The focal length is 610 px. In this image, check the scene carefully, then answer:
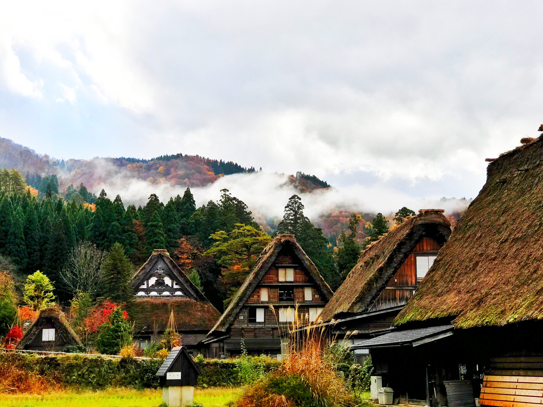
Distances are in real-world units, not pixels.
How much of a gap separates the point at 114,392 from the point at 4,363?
3.92 meters

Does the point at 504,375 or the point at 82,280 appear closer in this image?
the point at 504,375

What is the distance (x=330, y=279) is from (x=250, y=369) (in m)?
34.2

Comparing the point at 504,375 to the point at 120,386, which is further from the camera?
the point at 120,386

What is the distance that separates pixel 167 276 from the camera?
144 ft

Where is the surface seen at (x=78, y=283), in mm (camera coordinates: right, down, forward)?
(-19457, 8116, 61469)

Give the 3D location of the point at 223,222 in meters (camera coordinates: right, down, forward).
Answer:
(-5.62, 2.22, 71.56)

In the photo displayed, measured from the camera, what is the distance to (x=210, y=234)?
234 feet

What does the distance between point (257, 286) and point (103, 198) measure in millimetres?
49305

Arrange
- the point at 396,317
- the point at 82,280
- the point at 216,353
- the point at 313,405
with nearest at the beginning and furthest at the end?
the point at 313,405 → the point at 396,317 → the point at 216,353 → the point at 82,280

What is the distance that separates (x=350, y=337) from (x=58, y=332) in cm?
1658

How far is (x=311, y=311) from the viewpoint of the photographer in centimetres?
3547

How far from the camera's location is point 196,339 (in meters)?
40.9

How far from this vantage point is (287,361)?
14.4 metres

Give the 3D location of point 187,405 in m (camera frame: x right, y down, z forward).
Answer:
(-2.14, 5.15, 15.56)

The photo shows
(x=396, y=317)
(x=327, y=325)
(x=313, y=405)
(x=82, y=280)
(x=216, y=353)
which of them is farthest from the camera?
(x=82, y=280)

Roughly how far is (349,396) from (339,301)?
14.1 m

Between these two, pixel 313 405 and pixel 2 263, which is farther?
pixel 2 263

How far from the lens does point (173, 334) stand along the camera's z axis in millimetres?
33750

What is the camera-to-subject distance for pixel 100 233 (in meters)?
70.1

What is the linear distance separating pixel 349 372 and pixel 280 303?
14.1m

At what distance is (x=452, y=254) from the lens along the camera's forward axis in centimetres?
1969

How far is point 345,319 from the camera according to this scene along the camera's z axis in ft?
81.8
